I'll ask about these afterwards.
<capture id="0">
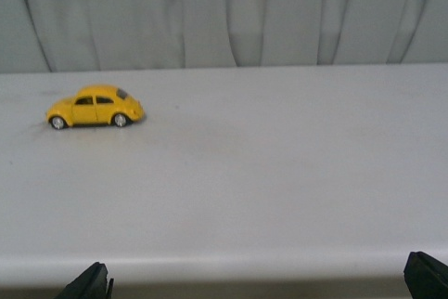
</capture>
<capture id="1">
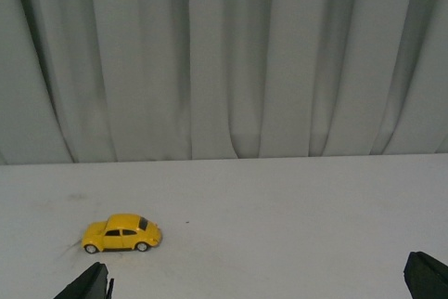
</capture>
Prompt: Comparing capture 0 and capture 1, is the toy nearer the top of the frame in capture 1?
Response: no

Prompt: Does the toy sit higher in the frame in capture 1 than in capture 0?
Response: no

